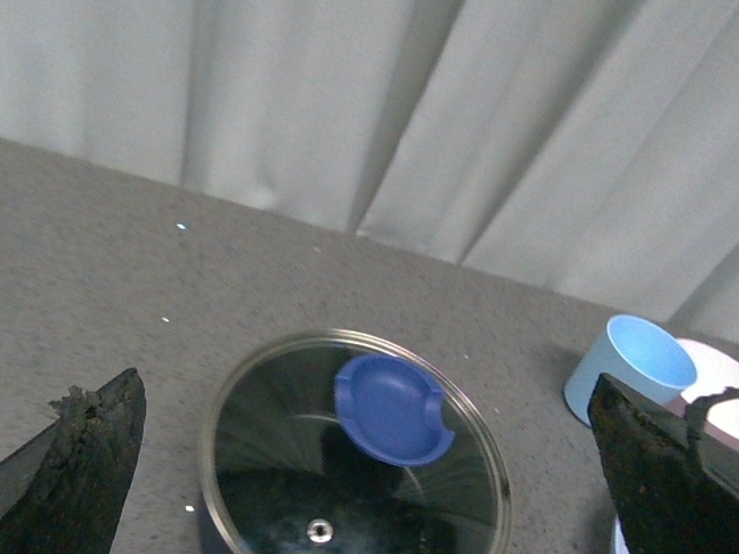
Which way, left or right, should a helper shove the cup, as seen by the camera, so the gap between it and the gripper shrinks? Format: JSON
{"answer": "left"}
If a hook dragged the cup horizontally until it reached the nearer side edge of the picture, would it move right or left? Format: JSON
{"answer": "right"}
